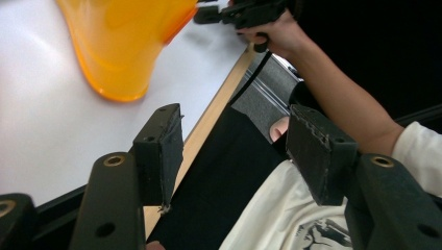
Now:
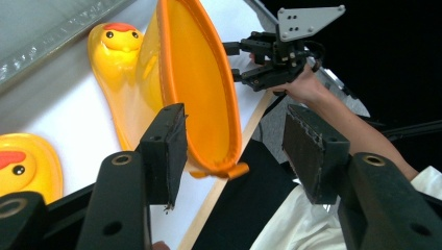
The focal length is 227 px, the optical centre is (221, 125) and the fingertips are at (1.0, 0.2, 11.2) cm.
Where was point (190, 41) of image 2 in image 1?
out of view
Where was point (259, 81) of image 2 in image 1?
[240, 14]
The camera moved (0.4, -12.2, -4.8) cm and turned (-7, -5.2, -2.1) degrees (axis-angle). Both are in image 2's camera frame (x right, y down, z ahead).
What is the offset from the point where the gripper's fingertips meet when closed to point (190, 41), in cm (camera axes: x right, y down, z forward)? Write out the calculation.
Match in image 1: out of view, so can't triangulate
Estimated depth ≈ 17.7 cm
Right of the camera = (x − centre x) × depth ÷ focal length = (190 − 221) × 17.7 ÷ 227 = -2.4 cm
Down from the camera = (y − centre y) × depth ÷ focal length = (41 − 125) × 17.7 ÷ 227 = -6.5 cm
Offset = (right, down, depth) − fingertips = (-2.4, -6.5, 17.7) − (1.0, 0.2, 11.2) = (-3.4, -6.7, 6.5) cm
Between the fingers? no
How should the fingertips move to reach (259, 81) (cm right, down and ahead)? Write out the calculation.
Match in image 1: (240, 14)
Lens distortion: small
Without the rotation = (240, 14) rotated by (7, 5.2, 2.1) degrees = (268, -23)
Shift in y = -23 − 81 = -104 px
Pixels from centre = -23 − 125 = -148 px
Depth = (focal length × move down − pixels from centre × move ahead) ÷ shift = (227 × (-12.2) − (-148) × (-4.8)) ÷ (-104) = (-2769.4 − 710.4) ÷ (-104) = -3479.8 ÷ (-104) = 33.5 cm
Right of the camera = (x − centre x) × depth ÷ focal length = (259 − 221) × 33.5 ÷ 227 = 5.6 cm
Down from the camera = (y − centre y) × depth ÷ focal length = (81 − 125) × 33.5 ÷ 227 = -6.5 cm
Offset = (right, down, depth) − fingertips = (5.6, -6.5, 33.5) − (1.0, 0.2, 11.2) = (4.6, -6.7, 22.3) cm
Between the fingers? no
